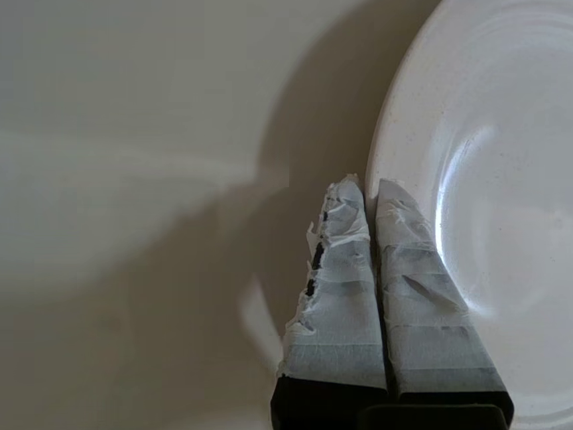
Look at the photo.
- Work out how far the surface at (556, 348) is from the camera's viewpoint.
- 0.172 m
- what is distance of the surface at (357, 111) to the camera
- 0.161 m
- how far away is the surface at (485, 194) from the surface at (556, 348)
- 0.076 m
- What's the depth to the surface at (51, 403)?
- 0.137 m
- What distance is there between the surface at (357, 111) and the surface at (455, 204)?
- 0.051 m
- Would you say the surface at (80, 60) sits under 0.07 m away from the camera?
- no
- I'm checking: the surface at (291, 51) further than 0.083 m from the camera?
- yes
